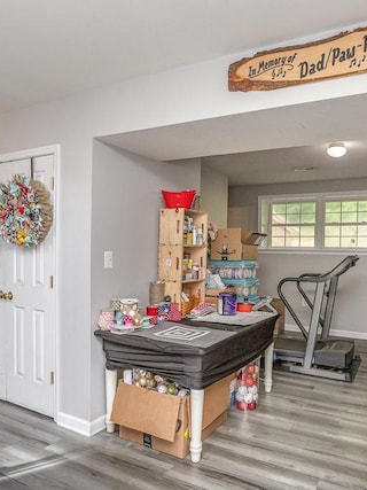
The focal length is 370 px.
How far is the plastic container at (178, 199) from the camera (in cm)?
323.8
